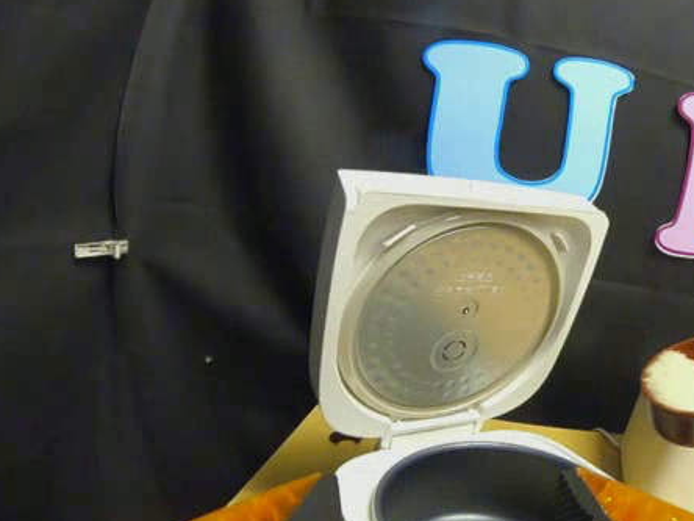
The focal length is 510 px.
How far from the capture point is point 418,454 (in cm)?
39.7

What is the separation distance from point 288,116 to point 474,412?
574 mm

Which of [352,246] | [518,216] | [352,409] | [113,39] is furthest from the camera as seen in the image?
[113,39]

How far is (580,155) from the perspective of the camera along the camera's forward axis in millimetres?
687

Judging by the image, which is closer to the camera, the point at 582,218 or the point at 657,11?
the point at 582,218

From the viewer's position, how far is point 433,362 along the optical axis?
1.337ft

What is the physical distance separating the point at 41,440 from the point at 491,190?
85.3 centimetres

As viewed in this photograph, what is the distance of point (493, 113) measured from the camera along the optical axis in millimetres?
707

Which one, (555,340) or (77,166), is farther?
(77,166)

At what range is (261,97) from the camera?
77.2 centimetres

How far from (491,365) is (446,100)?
0.484 meters

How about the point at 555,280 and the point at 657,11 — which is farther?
the point at 657,11

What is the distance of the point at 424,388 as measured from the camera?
418mm

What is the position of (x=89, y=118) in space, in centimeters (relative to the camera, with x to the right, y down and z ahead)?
(-44.7, -26.1, 73.7)

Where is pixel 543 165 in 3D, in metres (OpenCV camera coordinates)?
(0.294, -0.166, 0.704)

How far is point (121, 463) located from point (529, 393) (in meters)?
0.850

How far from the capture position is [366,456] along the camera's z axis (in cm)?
40.5

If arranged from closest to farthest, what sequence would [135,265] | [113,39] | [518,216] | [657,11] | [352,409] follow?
[518,216] < [352,409] < [657,11] < [113,39] < [135,265]

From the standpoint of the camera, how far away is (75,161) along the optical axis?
28.98 inches

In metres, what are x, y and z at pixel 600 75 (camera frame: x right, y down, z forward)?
(0.383, -0.331, 0.655)

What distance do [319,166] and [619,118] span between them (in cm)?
48.2

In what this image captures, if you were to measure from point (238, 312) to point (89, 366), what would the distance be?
1.032 feet

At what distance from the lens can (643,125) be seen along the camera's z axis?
2.146ft
